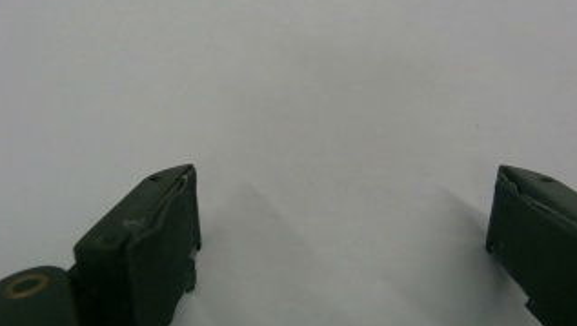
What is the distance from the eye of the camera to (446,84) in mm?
128

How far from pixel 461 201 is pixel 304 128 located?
50 mm

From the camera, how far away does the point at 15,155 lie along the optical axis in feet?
0.402

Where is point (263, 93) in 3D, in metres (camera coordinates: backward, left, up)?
(-0.129, 0.008, 0.022)

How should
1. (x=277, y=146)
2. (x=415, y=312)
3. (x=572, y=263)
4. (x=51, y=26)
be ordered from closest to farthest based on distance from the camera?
(x=572, y=263), (x=415, y=312), (x=277, y=146), (x=51, y=26)

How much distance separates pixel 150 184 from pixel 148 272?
2.0 centimetres

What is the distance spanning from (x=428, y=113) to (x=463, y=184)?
0.025m

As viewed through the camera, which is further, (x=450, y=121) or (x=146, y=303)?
(x=450, y=121)

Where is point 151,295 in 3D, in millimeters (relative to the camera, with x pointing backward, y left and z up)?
(-67, 23, -22)

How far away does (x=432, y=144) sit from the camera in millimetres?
117

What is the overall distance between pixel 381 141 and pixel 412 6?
2.44 inches

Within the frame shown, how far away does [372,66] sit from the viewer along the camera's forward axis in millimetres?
133

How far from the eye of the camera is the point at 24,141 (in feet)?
0.410

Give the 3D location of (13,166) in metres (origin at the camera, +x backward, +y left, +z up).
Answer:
(-0.121, 0.081, -0.001)

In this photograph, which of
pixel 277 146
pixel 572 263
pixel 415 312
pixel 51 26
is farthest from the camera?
pixel 51 26

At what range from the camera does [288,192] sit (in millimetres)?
112

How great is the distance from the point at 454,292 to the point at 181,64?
110 mm

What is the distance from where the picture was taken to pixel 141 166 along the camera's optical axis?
0.390 feet

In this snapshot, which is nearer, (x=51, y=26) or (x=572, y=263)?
(x=572, y=263)

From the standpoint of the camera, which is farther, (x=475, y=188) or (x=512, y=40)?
(x=512, y=40)

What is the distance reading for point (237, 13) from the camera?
0.149m

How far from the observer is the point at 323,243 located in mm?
105

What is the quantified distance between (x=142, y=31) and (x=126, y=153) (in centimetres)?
5.1
